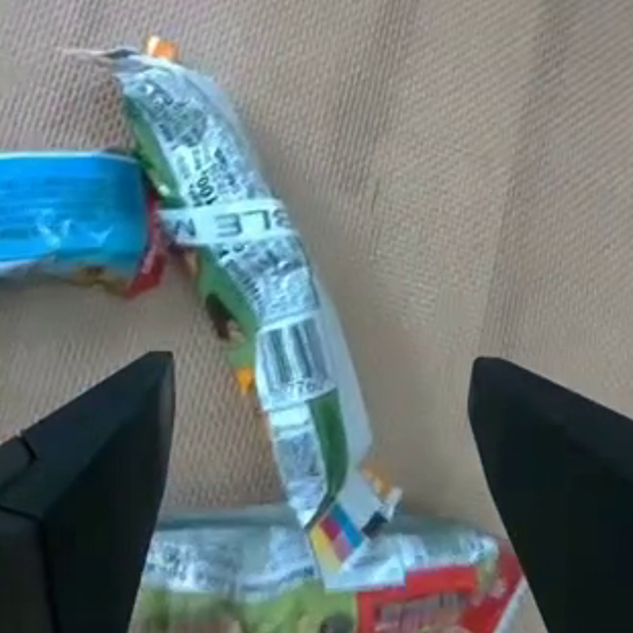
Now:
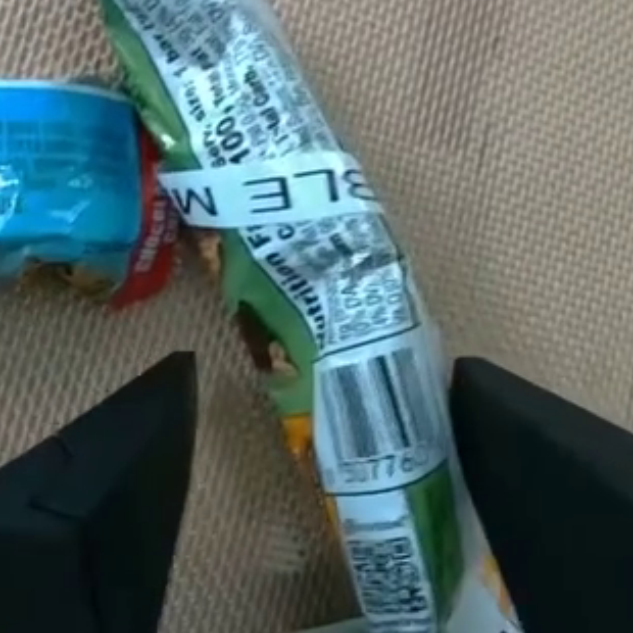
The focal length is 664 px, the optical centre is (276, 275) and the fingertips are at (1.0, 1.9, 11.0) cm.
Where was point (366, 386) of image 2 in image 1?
[287, 341]
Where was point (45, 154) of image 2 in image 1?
[87, 198]
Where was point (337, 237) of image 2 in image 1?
[270, 251]
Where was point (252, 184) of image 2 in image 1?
[218, 218]
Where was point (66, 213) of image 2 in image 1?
[99, 235]
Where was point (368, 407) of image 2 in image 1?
[288, 354]
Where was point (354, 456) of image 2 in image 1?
[279, 384]
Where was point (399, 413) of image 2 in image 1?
[306, 357]
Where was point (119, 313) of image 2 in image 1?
[129, 301]
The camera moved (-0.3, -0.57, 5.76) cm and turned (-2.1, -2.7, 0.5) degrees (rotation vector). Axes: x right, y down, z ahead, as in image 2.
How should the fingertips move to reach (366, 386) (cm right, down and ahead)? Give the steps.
In image 1: (287, 341)
Lens distortion: small
Without the rotation = (287, 341) rotated by (2.1, 2.7, -0.5) degrees = (319, 316)
Disparity in y = 316 − 386 = -70 px
Pixels from centre = 316 − 275 = 41 px
Depth = (focal length × move down − pixels from centre × move ahead) ÷ disparity = (664 × (-0.57) − 41 × 5.76) ÷ (-70) = (-378.48 − 236.16) ÷ (-70) = -614.64 ÷ (-70) = 8.8 cm
Right of the camera = (x − centre x) × depth ÷ focal length = (366 − 276) × 8.8 ÷ 664 = 1.2 cm
Down from the camera = (y − centre y) × depth ÷ focal length = (386 − 275) × 8.8 ÷ 664 = 1.5 cm
Offset = (right, down, depth) − fingertips = (1.2, 1.5, 8.8) − (1.0, 1.9, 11.0) = (0.2, -0.4, -2.2) cm
Would closing now pinch that exact spot? maybe
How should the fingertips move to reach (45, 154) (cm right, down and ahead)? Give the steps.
In image 1: (87, 198)
Lens distortion: small
Without the rotation = (87, 198) rotated by (2.1, 2.7, -0.5) degrees = (119, 176)
Disparity in x = 119 − 45 = 74 px
Pixels from centre = 119 − 276 = -157 px
Depth = (focal length × move right − pixels from centre × move ahead) ÷ disparity = (664 × (-0.3) − (-157) × 5.76) ÷ 74 = (-199.2 − (-904.32)) ÷ 74 = 705.12 ÷ 74 = 9.5 cm
Right of the camera = (x − centre x) × depth ÷ focal length = (45 − 276) × 9.5 ÷ 664 = -3.3 cm
Down from the camera = (y − centre y) × depth ÷ focal length = (154 − 275) × 9.5 ÷ 664 = -1.7 cm
Offset = (right, down, depth) − fingertips = (-3.3, -1.7, 9.5) − (1.0, 1.9, 11.0) = (-4.3, -3.6, -1.5) cm
Would closing now pinch that exact spot? no
